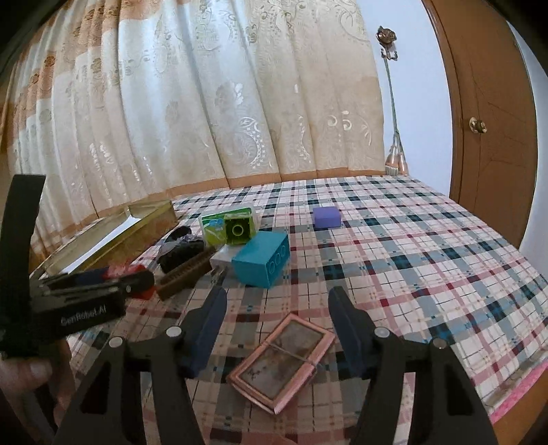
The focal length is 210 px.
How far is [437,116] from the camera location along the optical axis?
460 mm

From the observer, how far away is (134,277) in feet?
0.478

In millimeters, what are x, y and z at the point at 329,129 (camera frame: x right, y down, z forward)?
(135, -269, 471)

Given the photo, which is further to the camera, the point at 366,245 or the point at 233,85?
the point at 233,85

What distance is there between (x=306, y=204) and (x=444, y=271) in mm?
279

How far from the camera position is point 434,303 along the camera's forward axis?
149 millimetres

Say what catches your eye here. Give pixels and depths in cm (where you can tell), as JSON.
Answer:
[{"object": "pink-framed case", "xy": [283, 361], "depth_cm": 11.8}, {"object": "green brick", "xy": [240, 231], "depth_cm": 24.8}, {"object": "purple block", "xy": [327, 217], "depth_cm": 30.0}, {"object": "brown wooden door", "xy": [486, 113]}, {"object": "teal brick", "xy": [262, 264], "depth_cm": 19.8}]

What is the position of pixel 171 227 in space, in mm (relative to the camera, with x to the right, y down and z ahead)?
(-212, -17, 389)

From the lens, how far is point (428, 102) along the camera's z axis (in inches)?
17.42

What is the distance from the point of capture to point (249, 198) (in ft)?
1.592

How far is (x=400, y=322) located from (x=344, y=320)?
0.327 feet

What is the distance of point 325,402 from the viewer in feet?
0.330

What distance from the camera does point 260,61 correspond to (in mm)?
408

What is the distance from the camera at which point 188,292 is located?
0.216m

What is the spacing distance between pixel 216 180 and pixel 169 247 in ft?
1.187

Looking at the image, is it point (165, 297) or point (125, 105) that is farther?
point (125, 105)

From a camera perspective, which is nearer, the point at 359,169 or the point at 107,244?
the point at 107,244

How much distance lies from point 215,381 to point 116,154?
72.6cm
